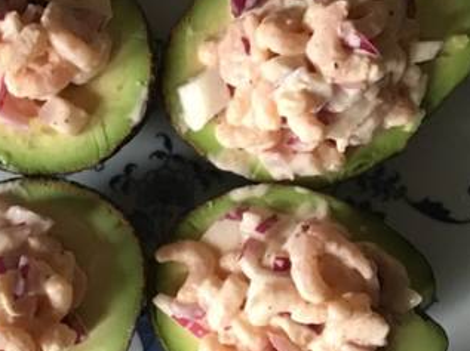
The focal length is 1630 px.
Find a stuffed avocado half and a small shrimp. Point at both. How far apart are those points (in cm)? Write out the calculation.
Stuffed avocado half: pixel (319, 59), depth ≈ 49.7 cm
Small shrimp: pixel (320, 271), depth ≈ 50.3 cm
Difference across the image ≈ 6.5 cm
Depth difference = 50.3 - 49.7 = 0.6 cm
Total distance = √(difference across the image² + depth difference²) = √(6.5² + 0.6²) = 6.5 cm
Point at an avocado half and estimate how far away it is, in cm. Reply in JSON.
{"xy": [435, 17], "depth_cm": 52.9}
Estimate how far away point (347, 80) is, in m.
0.499
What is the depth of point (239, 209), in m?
0.526
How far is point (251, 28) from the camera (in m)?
0.506
